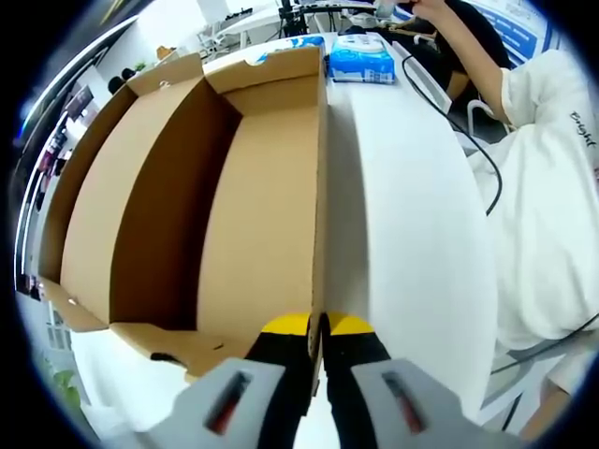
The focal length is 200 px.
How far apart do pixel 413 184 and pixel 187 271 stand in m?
0.246

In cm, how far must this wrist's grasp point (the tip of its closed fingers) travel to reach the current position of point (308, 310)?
2.7

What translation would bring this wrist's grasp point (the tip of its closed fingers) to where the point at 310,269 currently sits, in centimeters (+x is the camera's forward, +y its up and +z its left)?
(3.5, 1.6, 0.0)

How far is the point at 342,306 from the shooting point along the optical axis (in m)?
0.148

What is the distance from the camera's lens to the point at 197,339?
4.86 inches

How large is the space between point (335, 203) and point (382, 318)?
0.355ft

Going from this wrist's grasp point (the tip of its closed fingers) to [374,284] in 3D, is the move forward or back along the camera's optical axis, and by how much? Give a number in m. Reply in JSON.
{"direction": "forward", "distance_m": 0.026}

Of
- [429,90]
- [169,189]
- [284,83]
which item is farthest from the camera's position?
[429,90]

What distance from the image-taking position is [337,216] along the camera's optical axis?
0.174 metres

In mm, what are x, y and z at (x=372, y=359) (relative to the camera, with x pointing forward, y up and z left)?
(61, -51, -23)

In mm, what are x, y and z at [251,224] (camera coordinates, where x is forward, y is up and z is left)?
(179, 3, 58)

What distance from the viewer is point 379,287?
0.148m

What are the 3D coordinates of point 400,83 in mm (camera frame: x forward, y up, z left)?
(236, 236, -142)

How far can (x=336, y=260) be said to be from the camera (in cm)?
16.1

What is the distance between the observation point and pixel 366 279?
152 millimetres

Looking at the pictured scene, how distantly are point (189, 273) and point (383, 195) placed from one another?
209 mm

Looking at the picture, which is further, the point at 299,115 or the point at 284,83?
the point at 299,115

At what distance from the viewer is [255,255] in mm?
168

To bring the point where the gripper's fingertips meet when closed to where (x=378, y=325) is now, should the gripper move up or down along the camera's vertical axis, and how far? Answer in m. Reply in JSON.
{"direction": "down", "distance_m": 0.028}

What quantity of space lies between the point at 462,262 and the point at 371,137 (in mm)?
164

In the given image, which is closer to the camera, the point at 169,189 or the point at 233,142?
the point at 169,189

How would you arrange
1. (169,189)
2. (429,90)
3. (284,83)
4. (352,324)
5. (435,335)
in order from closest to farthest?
(352,324), (435,335), (169,189), (284,83), (429,90)

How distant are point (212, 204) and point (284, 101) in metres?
0.155

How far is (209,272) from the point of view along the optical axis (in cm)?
16.9

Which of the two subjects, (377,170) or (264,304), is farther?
(377,170)

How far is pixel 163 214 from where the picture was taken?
0.145m

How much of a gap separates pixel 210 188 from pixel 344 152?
0.514ft
